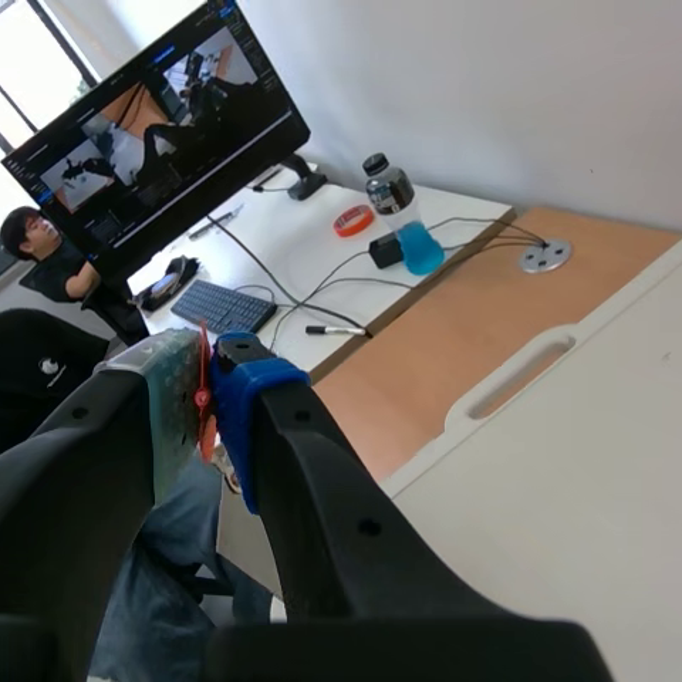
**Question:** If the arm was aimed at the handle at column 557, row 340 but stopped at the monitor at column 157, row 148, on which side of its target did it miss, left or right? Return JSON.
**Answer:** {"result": "left"}

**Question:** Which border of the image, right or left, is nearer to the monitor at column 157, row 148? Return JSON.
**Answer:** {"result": "left"}

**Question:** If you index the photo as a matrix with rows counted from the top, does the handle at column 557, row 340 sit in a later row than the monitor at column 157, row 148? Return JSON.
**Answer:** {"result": "yes"}

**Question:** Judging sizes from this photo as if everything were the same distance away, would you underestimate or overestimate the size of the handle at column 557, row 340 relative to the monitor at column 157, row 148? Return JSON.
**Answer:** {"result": "overestimate"}

